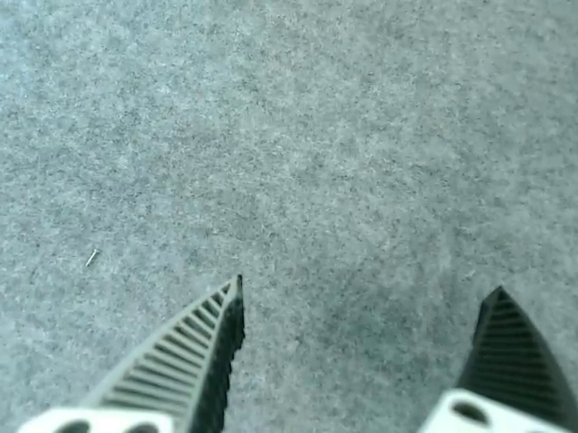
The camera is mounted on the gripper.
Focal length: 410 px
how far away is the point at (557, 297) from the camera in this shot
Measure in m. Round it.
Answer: 0.20 m
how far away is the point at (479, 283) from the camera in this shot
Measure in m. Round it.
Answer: 0.20 m
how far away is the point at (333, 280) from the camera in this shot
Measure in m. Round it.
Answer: 0.20 m
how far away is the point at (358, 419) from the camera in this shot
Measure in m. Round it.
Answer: 0.19 m
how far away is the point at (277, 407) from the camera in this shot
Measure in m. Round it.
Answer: 0.19 m
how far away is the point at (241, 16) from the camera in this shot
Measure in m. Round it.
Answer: 0.24 m
